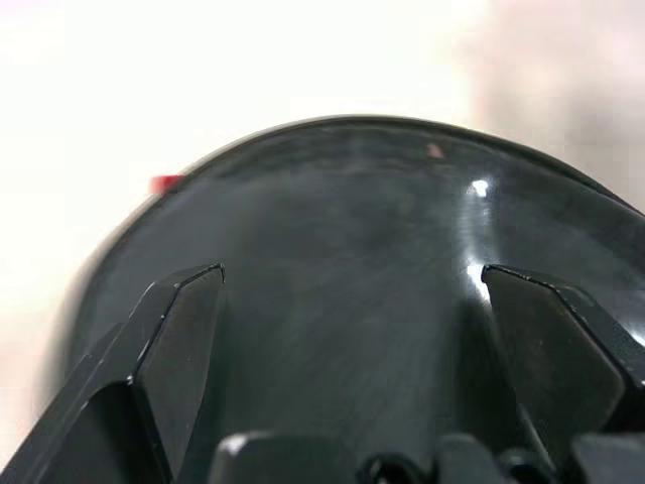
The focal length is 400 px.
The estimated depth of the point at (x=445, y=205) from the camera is 134 millimetres.
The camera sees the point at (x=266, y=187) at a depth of 142 millimetres.
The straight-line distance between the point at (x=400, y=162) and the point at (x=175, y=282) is 95 millimetres.
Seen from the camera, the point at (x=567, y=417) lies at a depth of 70 millimetres.
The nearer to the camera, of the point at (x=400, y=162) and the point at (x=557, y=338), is the point at (x=557, y=338).
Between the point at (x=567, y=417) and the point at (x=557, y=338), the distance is 14 millimetres.
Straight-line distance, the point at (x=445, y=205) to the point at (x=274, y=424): 87 millimetres.
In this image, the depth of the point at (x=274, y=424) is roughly 94 millimetres.
